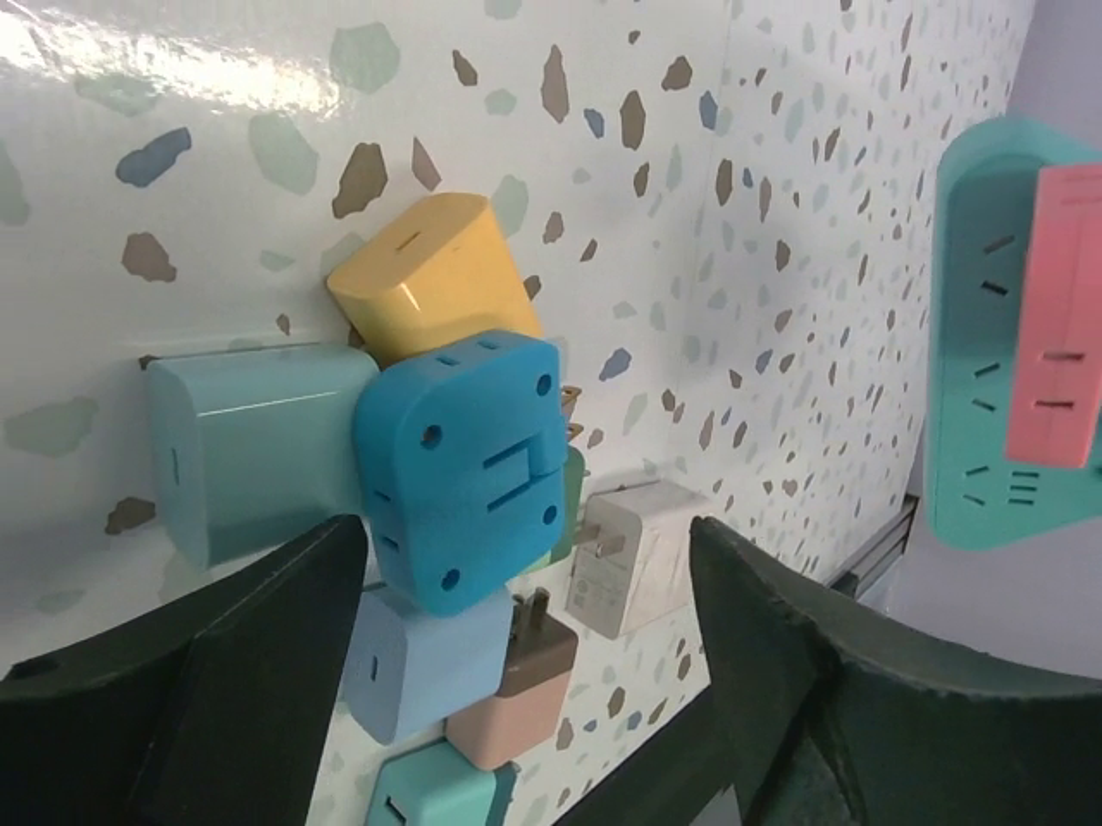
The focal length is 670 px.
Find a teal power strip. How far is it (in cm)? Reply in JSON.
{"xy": [989, 499], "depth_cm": 23.7}
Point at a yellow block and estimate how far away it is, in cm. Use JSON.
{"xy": [434, 283], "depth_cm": 15.5}
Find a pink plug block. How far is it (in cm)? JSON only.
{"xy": [1058, 370], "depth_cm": 15.3}
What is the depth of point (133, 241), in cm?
13.2
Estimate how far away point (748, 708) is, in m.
0.10
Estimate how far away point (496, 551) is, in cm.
17.5
